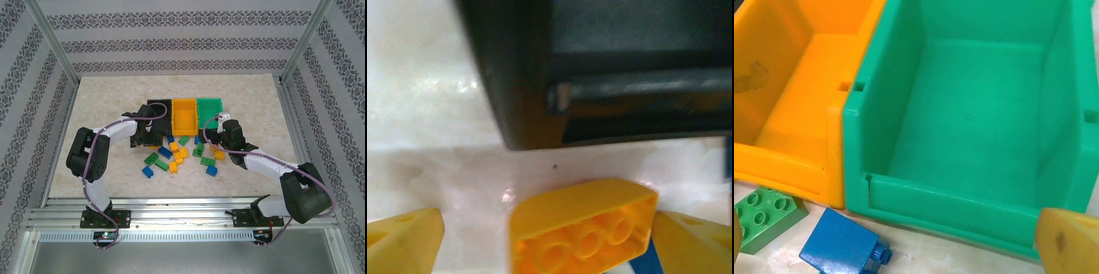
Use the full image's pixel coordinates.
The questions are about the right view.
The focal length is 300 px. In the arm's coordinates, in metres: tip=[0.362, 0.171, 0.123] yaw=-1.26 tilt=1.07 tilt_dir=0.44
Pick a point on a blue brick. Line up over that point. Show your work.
Blue brick: pixel (842, 248)
Spot straight below the gripper: (930, 268)
Error right in the image ≈ -0.046 m
Error up in the image ≈ 0.008 m
Image right, in the arm's axes = (cos(yaw), sin(yaw)) = (cos(-1.26), sin(-1.26)) = (0.306, -0.952)
Image up, in the arm's axes = (-sin(yaw), cos(yaw)) = (0.952, 0.306)
Move = error right × image right + error up × image up = -0.046 × (0.306, -0.952) + 0.008 × (0.952, 0.306) = (-0.006, 0.046) m
New position = tip + move = (0.362, 0.171) + (-0.006, 0.046) = (0.356, 0.217) m
Distance to move = √((-0.006)² + 0.046²) = 0.046 m
Lined up to begin with (within 0.02 m)? 0.046 ≥ 0.02, so no
